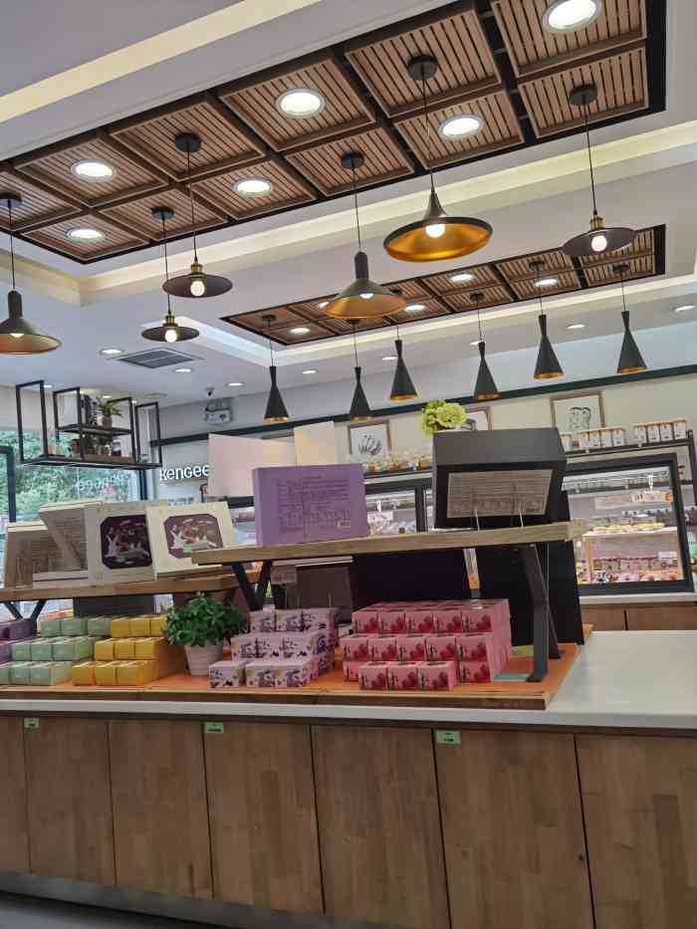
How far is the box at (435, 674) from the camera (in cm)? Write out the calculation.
Edges: (417, 676), (457, 677)
Real size ≈ 12.5 cm
Apparent size = sqrt((457 - 417)^2 + (677 - 676)^2) = 40 px
Focal length ≈ 720 px
Distance from the camera = focal length * real size / apparent size = 720 * 12.5 / 40 = 225.0 cm
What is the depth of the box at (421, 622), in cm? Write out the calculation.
Edges: (405, 621), (433, 621)
Real size ≈ 9.8 cm
Apparent size = 433 - 405 = 28 px
Distance from the camera = focal length * real size / apparent size = 720 * 9.8 / 28 = 252.0 cm
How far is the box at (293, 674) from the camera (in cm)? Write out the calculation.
Edges: (274, 673), (317, 673)
Real size ≈ 14.9 cm
Apparent size = 317 - 274 = 43 px
Distance from the camera = focal length * real size / apparent size = 720 * 14.9 / 43 = 249.5 cm
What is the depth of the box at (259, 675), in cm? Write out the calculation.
Edges: (244, 673), (275, 673)
Real size ≈ 12.8 cm
Apparent size = 275 - 244 = 31 px
Distance from the camera = focal length * real size / apparent size = 720 * 12.8 / 31 = 297.3 cm
